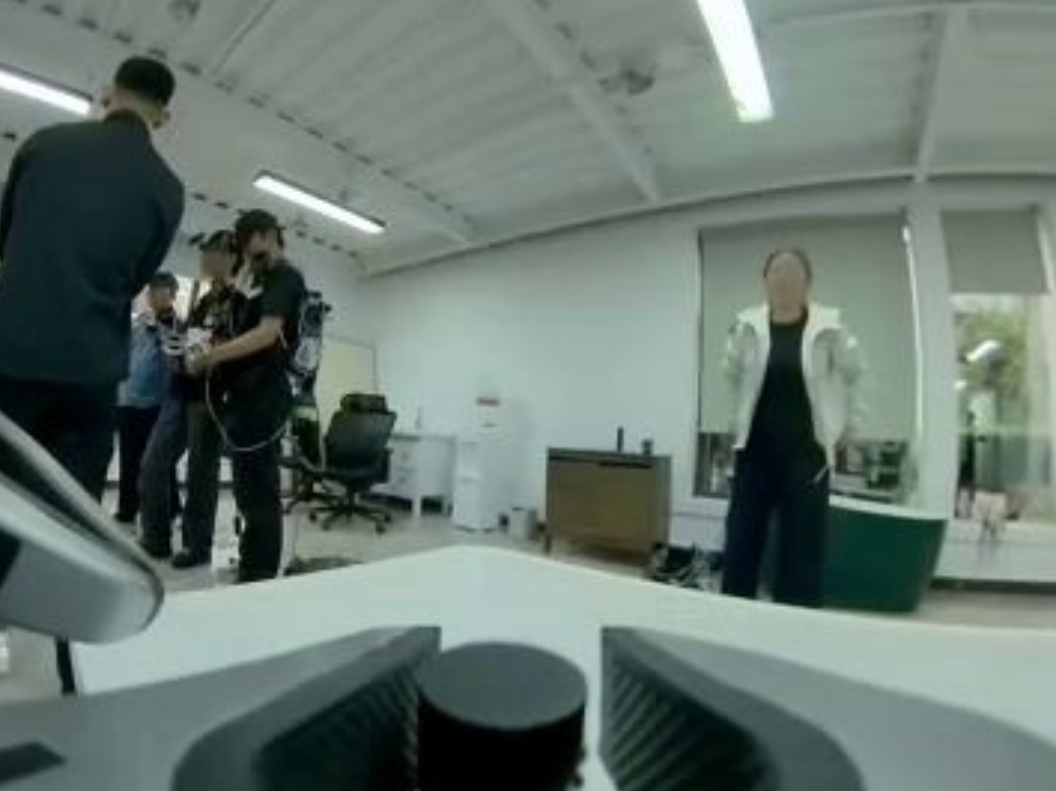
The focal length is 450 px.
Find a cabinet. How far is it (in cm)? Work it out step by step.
Pixel: (613, 502)
Edge pixels: (547, 504), (670, 510)
Size in the image = sqrt((670 - 547)**2 + (510 - 504)**2) = 123 px
True size ~ 79.8 cm
Distance = focal length * true size / size in the image = 450 * 79.8 / 123 = 292.0 cm
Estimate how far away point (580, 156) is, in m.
2.970
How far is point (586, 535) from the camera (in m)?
2.857
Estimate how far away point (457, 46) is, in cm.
200.5
